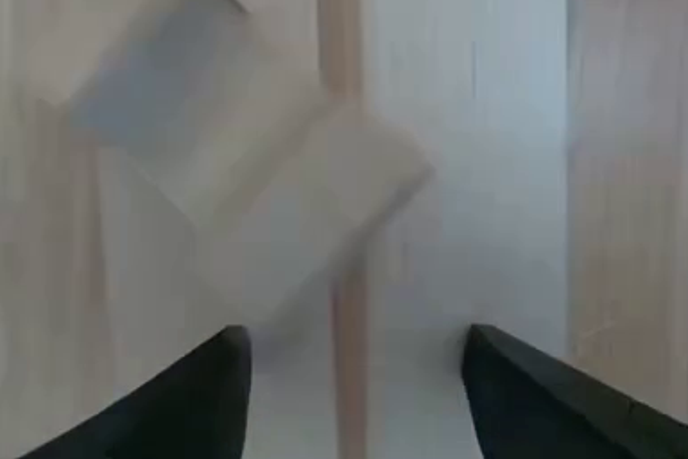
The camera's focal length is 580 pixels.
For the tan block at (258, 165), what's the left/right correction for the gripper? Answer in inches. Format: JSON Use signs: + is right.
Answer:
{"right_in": -0.7}
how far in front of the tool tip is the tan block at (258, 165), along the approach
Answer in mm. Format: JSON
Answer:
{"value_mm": 9}
